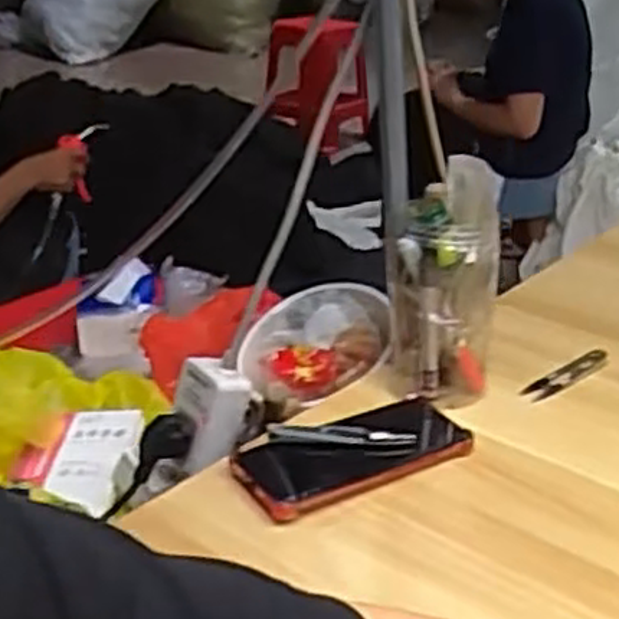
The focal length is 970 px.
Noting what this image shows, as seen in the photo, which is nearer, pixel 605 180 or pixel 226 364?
pixel 226 364

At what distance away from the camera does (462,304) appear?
2.518 ft

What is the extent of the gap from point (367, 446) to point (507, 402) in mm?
141

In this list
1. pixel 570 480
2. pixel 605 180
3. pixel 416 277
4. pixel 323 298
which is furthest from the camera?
pixel 605 180

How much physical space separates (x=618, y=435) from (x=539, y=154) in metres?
1.86

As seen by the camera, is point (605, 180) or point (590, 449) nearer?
point (590, 449)

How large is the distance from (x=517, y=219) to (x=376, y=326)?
5.772 feet

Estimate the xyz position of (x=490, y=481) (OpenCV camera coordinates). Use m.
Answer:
(0.130, 0.123, 0.687)

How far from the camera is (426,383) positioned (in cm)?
77.2

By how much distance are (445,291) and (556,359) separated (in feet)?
0.47

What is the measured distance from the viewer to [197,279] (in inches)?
47.46

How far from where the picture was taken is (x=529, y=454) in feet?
2.28

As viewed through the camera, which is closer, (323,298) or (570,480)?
(570,480)

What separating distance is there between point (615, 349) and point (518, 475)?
0.22 meters

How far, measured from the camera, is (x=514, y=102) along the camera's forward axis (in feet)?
7.38

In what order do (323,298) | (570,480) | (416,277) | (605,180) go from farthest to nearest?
(605,180)
(323,298)
(416,277)
(570,480)

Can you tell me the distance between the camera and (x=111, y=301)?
119.2 cm

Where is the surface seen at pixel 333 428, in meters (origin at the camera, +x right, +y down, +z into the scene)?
(0.019, 0.087, 0.720)

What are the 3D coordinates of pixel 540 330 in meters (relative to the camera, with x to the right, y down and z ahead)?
(0.213, 0.019, 0.874)

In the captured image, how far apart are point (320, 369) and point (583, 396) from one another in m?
0.23

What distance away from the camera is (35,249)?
1.84 meters

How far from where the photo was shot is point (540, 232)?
2561 mm

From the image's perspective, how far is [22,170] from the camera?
5.727ft
